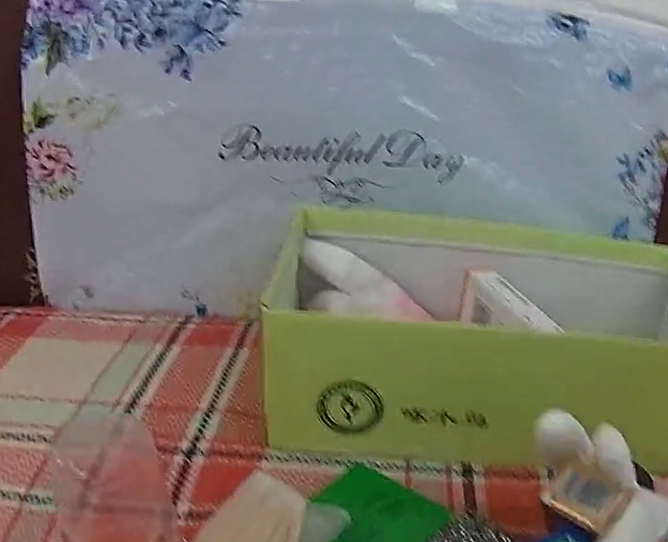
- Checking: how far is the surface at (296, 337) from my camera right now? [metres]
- approx. 0.358 meters
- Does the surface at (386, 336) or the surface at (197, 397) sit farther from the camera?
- the surface at (197, 397)
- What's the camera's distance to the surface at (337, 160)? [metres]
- approx. 0.511 meters
